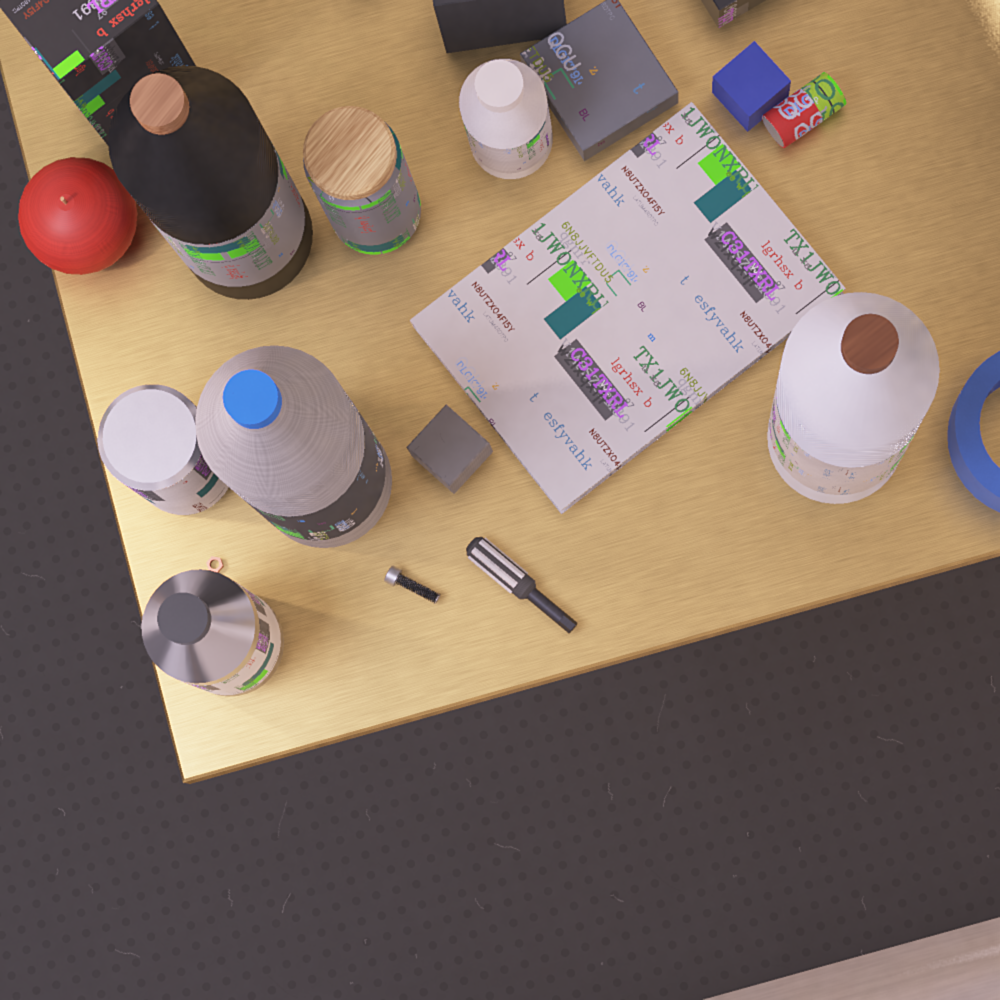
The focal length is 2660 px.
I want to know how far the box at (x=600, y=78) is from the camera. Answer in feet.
Estimated at 5.7 ft.
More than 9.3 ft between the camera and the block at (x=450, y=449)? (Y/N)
N.
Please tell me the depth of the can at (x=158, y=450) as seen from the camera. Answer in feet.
I'd say 5.3 ft.
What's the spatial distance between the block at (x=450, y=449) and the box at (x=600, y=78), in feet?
Around 0.9 ft, point to point.
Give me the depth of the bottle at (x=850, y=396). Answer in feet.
It's roughly 4.8 ft from the lens.
